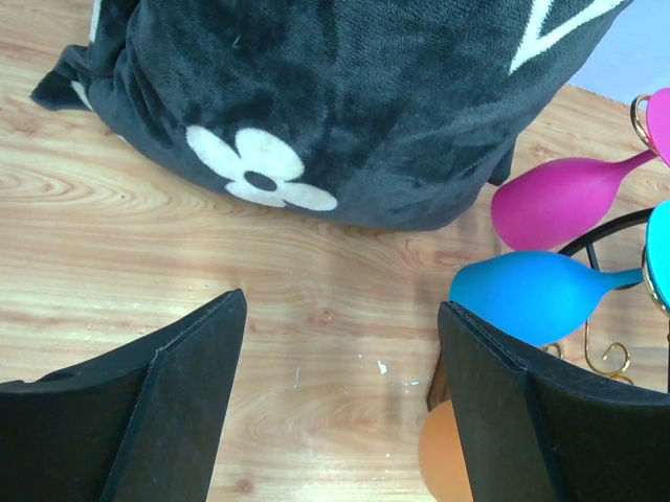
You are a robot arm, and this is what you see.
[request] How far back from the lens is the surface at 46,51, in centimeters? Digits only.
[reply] 40.4
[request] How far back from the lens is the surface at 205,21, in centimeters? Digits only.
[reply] 23.8
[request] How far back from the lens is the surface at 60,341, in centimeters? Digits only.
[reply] 34.6
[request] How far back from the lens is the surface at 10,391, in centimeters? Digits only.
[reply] 4.6
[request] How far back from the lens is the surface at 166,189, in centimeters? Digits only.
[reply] 41.0
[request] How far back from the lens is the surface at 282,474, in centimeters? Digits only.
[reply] 37.7
